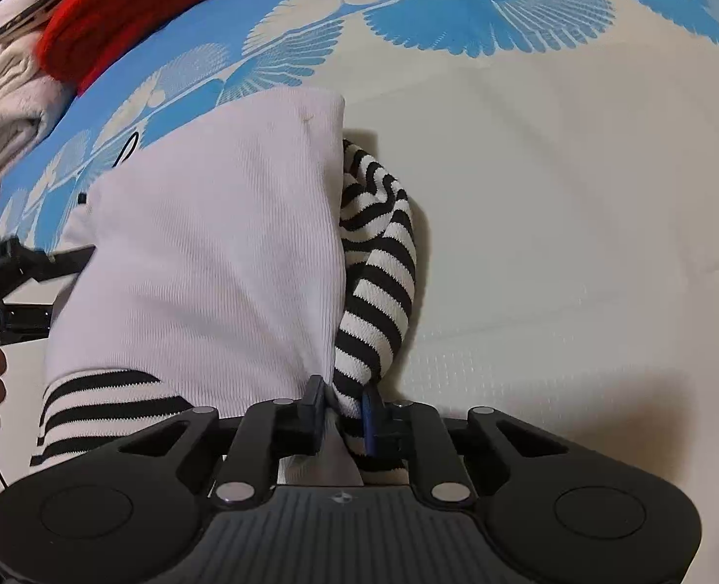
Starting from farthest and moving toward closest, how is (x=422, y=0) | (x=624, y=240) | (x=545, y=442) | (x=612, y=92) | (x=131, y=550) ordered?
(x=422, y=0), (x=612, y=92), (x=624, y=240), (x=545, y=442), (x=131, y=550)

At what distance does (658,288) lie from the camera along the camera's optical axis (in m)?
0.137

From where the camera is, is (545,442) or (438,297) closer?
(545,442)

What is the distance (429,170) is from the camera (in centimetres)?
20.4

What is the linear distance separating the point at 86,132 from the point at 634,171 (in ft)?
2.522

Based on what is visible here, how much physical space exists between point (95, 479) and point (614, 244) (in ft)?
0.705

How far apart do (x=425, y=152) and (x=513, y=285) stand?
0.322 ft

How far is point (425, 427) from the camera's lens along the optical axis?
83 mm

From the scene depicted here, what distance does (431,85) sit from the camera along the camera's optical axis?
23.1cm

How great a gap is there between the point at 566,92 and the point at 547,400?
0.197m

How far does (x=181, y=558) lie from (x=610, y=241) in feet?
0.664

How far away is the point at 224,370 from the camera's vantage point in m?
0.147

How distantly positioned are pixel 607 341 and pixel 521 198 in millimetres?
86

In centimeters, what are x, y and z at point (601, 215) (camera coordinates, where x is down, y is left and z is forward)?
(-4.1, -12.7, 15.9)

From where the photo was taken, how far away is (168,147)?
19.0cm

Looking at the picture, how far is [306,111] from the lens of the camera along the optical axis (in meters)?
0.168

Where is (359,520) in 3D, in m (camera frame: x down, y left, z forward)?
(0.037, 0.000, 0.051)

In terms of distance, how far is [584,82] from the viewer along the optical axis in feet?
0.622

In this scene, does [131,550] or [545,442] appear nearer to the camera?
[131,550]

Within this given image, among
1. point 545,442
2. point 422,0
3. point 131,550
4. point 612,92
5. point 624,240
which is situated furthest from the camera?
point 422,0

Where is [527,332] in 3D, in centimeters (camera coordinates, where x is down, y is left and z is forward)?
(1.8, -7.7, 15.5)

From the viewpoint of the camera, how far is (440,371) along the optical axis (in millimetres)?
163
